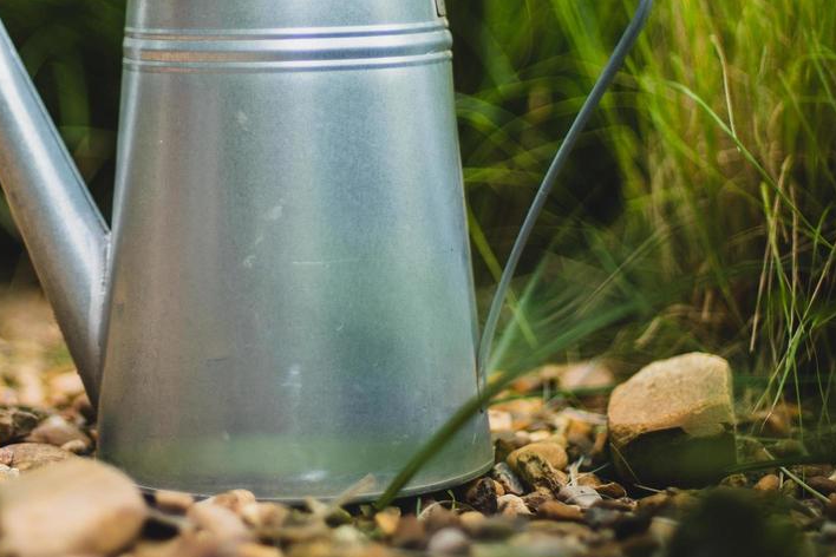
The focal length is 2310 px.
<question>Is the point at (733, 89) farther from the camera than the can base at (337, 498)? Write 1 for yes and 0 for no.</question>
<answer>1</answer>
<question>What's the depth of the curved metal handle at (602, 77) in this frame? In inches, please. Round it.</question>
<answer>In camera coordinates, the curved metal handle at (602, 77) has a depth of 32 in.</answer>
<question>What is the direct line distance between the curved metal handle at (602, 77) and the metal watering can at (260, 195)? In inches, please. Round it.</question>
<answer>The straight-line distance between the curved metal handle at (602, 77) and the metal watering can at (260, 195) is 5 in.</answer>
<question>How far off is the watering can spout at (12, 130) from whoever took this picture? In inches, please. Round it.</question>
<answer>The watering can spout at (12, 130) appears at a camera distance of 35 in.</answer>
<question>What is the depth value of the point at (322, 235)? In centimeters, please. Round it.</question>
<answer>The camera is separated from the point at (322, 235) by 81 cm.</answer>
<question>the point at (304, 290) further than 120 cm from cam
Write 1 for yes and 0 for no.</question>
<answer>0</answer>
